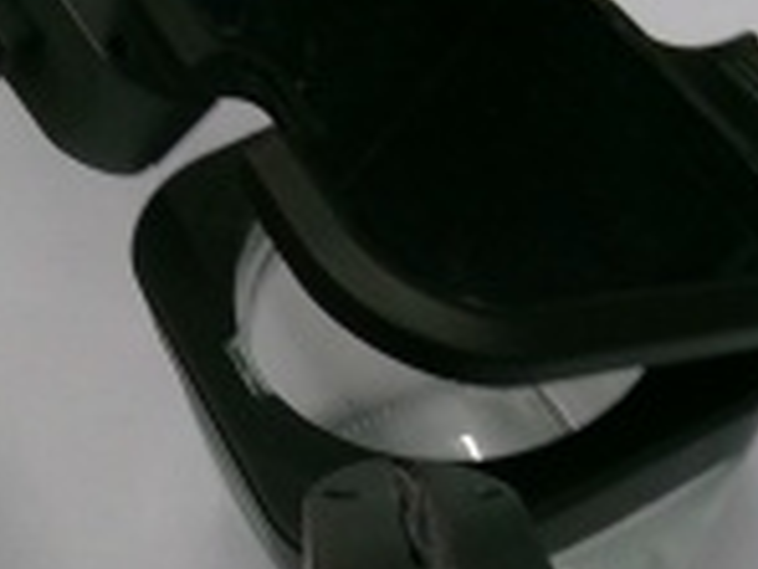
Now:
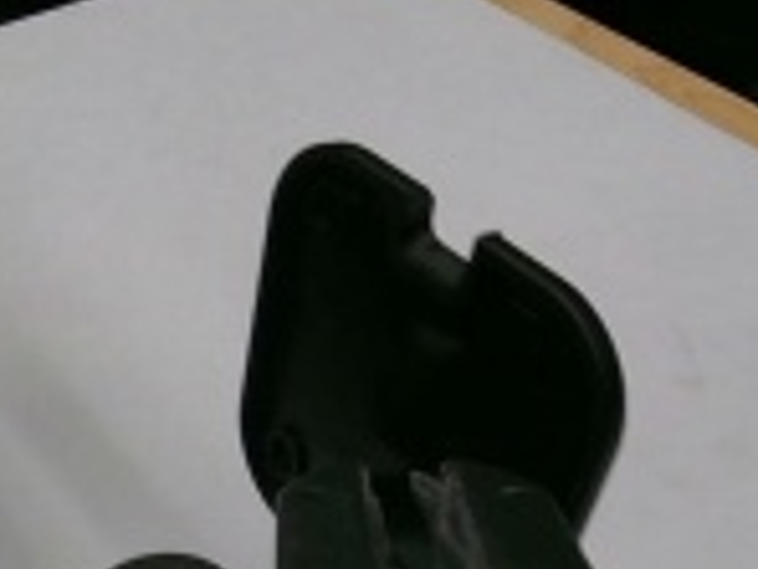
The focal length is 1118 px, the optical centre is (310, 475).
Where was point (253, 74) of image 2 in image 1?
out of view
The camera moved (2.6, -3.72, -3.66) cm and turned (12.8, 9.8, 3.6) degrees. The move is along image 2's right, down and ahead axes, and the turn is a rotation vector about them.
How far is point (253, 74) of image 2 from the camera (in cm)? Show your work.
Match in image 1: out of view, so can't triangulate
Depth ≈ 49.4 cm
